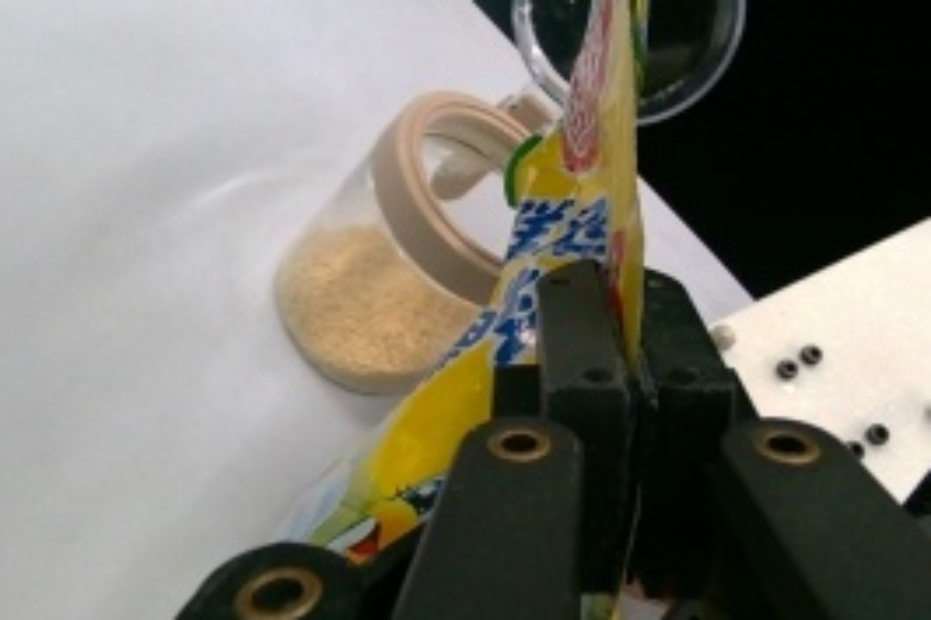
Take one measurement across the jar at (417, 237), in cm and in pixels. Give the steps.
Actual span ≈ 12.1 cm
Endpoints: (313, 366), (515, 119)
Span in pixels = √((515 − 313)² + (366 − 119)²) = 319 px
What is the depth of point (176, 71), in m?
0.317
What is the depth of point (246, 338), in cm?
28.2
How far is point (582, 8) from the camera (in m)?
0.276
